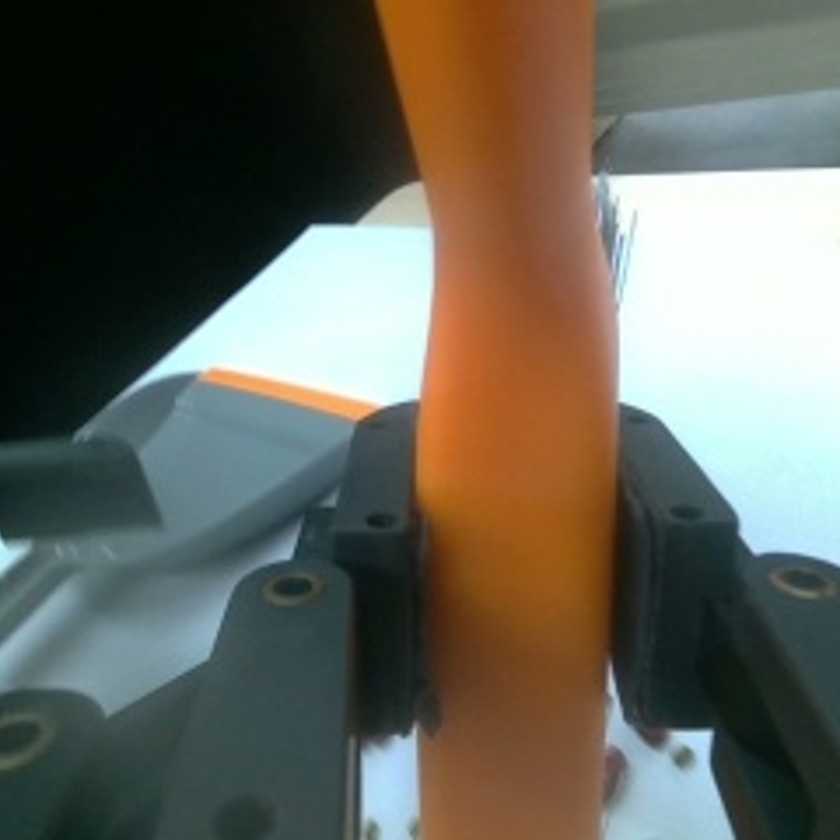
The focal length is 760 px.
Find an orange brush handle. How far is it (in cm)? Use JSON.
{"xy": [491, 57], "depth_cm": 7.2}
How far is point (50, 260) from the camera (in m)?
0.77
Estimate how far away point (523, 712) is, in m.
0.09
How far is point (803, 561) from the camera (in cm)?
7.3
